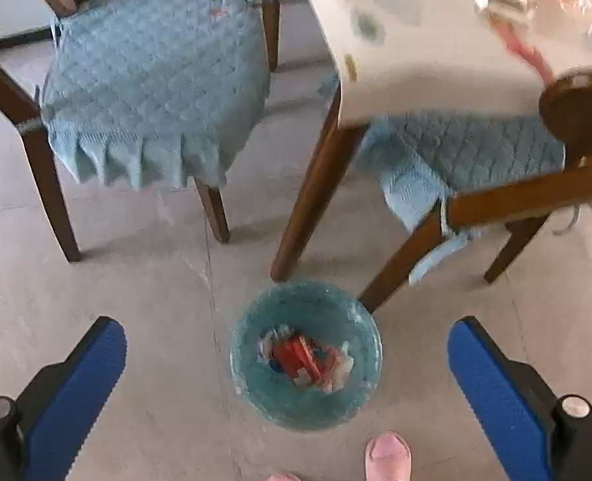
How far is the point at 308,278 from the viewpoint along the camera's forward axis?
0.947 meters

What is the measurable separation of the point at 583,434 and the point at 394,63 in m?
0.260

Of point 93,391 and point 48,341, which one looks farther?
point 48,341

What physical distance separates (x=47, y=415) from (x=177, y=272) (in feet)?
2.855

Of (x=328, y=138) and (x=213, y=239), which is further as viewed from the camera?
(x=213, y=239)

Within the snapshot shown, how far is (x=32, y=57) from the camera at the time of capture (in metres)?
1.104

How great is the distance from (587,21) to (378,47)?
0.340 metres

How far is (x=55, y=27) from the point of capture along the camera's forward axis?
638 mm

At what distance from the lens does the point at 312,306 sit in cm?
71.4

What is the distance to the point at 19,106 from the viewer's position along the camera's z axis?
1.642 feet

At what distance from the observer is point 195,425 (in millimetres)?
784

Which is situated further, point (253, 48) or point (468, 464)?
point (468, 464)

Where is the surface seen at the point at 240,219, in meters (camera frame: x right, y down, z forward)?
(-0.135, -0.050, 0.979)

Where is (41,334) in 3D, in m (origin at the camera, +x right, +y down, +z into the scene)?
(-0.597, 0.232, 0.796)

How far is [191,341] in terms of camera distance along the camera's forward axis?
85.3cm

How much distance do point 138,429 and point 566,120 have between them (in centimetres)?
90.4

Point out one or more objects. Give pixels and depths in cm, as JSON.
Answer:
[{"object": "blue-lined trash bin", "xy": [306, 355], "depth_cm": 73.0}, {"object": "table", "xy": [390, 24], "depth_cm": 27.5}, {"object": "wooden chair", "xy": [76, 70], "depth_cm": 57.7}]

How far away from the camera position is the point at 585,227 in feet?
3.740
